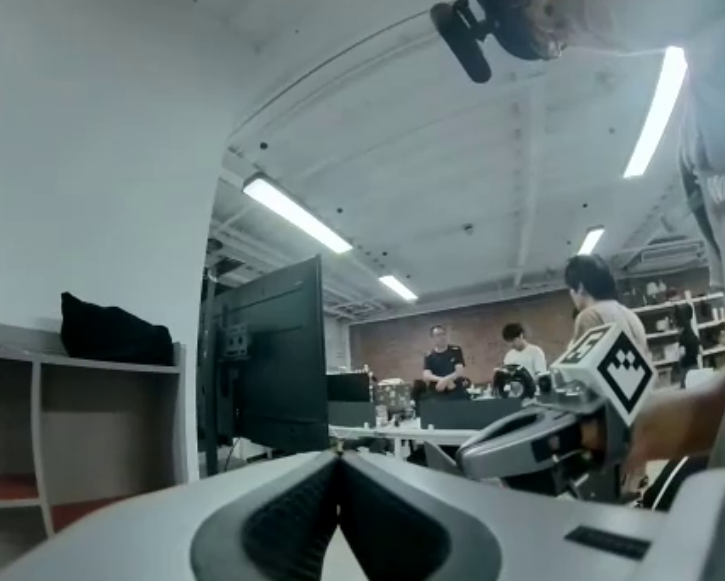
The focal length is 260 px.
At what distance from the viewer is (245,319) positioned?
104.1cm

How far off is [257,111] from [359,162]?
0.88 m

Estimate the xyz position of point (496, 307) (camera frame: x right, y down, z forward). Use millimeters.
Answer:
(2354, 255, 4330)

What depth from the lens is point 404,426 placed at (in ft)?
6.79

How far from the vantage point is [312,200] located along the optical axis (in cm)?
243.7

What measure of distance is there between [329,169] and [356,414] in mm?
2237

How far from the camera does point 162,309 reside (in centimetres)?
50.7

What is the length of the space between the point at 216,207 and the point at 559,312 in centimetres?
512.8

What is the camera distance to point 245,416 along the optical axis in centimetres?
91.2

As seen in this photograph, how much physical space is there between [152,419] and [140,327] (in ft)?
0.69

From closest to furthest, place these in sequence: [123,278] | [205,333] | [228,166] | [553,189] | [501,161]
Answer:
[123,278], [205,333], [228,166], [501,161], [553,189]

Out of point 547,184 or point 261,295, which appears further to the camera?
point 547,184

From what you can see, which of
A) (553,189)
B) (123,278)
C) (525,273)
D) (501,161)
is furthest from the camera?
(525,273)

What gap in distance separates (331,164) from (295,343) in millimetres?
1689

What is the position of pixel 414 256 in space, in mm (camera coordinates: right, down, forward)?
(734, -486, 3659)

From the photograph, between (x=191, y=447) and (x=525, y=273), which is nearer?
(x=191, y=447)

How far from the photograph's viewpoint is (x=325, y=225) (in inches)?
82.96

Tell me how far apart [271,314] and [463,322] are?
4.15m

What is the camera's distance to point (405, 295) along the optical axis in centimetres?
409.6

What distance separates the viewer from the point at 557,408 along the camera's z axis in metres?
0.20

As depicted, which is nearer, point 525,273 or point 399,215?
point 399,215

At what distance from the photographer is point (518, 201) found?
2569mm

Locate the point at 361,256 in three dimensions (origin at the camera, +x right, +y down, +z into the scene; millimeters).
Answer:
(-8, -450, 3406)
